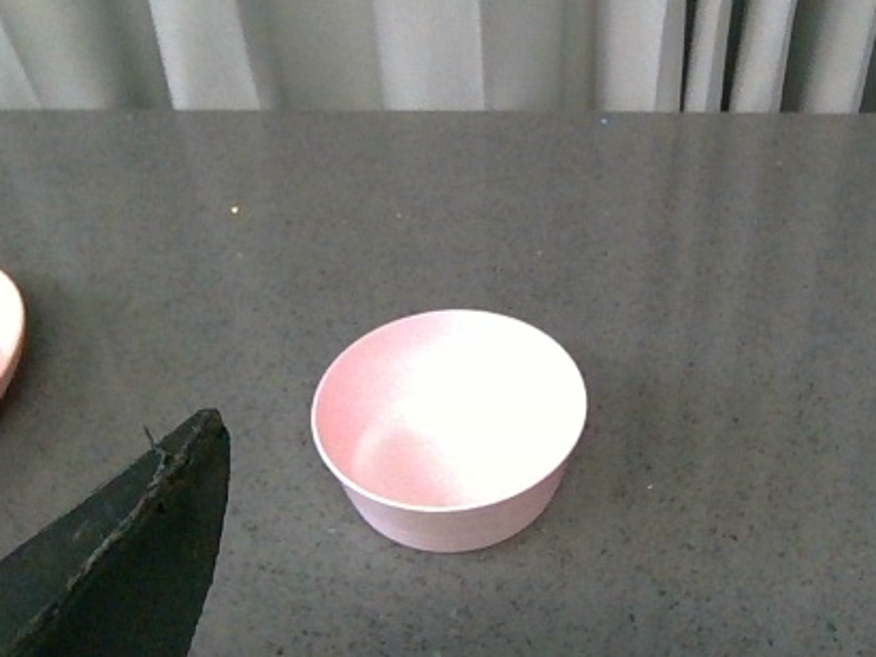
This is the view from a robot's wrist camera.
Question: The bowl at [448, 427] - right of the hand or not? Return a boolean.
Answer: false

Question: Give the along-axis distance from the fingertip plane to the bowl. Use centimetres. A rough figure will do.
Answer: 24

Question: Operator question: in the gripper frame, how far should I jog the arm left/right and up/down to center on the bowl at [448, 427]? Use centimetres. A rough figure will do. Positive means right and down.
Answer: (-4, 22)

